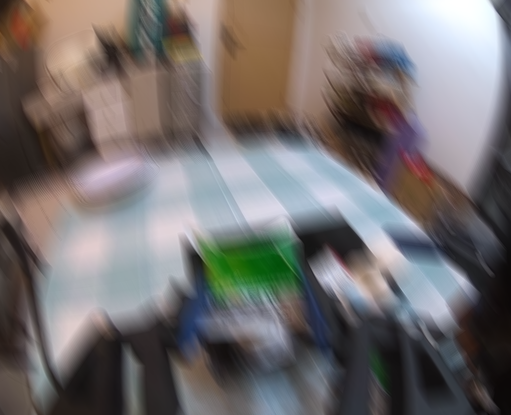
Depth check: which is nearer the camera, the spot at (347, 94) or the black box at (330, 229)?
the black box at (330, 229)
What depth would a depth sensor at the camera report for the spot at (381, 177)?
1.25 meters
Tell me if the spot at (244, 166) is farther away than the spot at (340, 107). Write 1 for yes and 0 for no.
0
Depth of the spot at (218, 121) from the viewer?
2.23 meters
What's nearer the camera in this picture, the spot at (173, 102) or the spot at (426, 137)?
the spot at (426, 137)
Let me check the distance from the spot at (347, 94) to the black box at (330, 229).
1.68 meters
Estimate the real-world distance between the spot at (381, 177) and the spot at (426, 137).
0.48 meters
